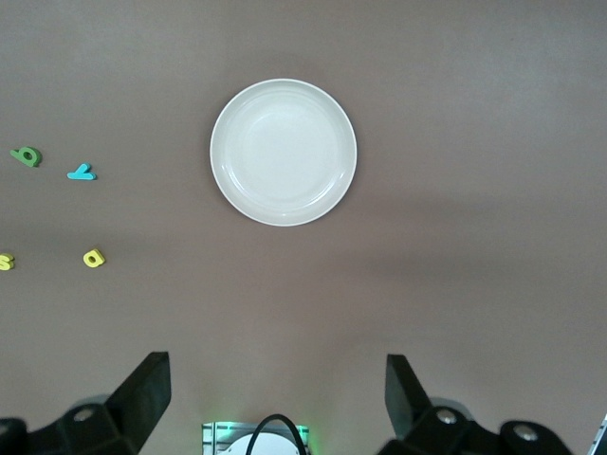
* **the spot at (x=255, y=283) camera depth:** 58 cm
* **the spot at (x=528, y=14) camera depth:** 48 cm
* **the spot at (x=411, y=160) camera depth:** 53 cm
